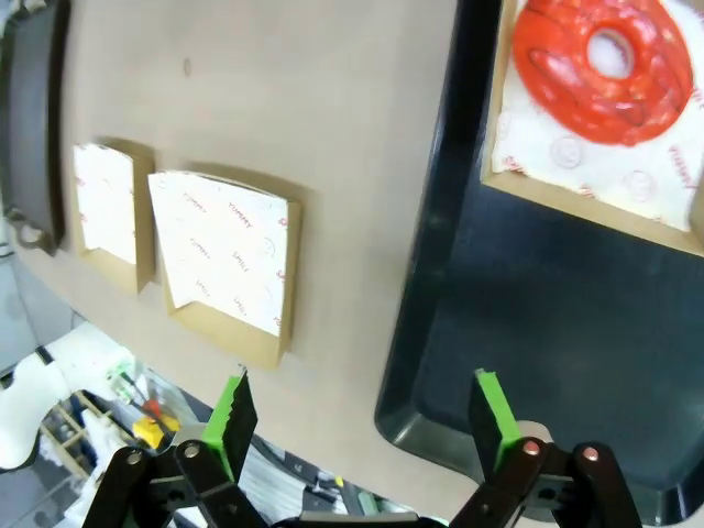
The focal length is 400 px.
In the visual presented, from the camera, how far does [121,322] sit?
46.0 centimetres

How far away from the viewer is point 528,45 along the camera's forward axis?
0.15m

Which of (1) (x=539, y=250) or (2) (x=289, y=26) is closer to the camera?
(1) (x=539, y=250)

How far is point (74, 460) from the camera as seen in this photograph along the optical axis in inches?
92.86

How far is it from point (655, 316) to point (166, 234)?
1.224 ft

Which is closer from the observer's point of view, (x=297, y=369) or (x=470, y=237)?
(x=470, y=237)

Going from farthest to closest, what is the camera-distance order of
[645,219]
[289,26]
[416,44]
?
[289,26], [416,44], [645,219]

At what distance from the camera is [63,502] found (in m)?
2.61

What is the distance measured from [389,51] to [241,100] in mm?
121

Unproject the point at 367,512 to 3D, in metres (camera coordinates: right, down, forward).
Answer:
(0.023, 0.369, 0.542)

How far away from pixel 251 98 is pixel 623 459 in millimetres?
395

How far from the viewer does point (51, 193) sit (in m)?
0.42

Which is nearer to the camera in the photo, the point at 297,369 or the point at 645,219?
the point at 645,219

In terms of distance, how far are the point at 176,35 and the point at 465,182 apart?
10.75 inches

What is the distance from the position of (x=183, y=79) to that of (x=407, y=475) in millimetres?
404

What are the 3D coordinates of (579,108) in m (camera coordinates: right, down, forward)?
(0.104, -0.076, 0.153)

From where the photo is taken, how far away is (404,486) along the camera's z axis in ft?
1.12

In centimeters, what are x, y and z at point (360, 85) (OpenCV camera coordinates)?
(0.5, -11.9, 23.6)

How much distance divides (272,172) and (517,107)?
17.9 cm

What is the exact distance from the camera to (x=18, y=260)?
275.8 cm

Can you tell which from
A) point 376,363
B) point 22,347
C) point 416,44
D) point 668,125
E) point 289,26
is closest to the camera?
point 668,125

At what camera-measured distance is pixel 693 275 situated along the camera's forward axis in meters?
0.18

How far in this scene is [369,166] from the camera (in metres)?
0.25
